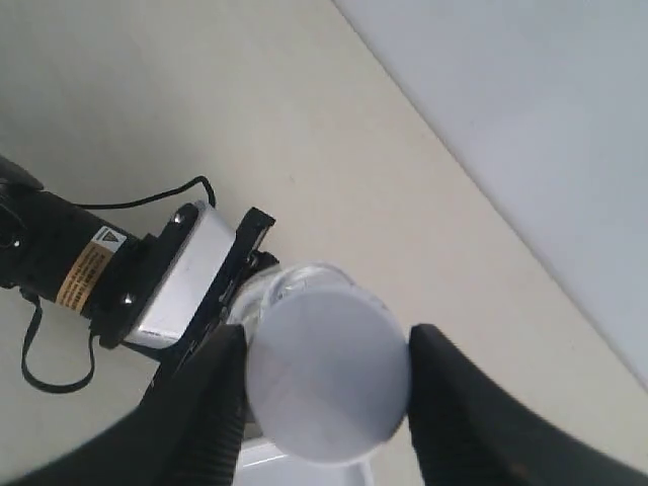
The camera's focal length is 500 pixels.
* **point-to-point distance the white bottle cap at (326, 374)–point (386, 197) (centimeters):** 36.0
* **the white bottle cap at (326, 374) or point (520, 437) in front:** point (520, 437)
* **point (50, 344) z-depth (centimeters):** 35.0
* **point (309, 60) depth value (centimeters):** 47.3
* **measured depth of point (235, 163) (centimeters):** 42.3
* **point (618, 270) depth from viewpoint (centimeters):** 40.0
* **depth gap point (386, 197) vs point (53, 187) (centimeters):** 6.8
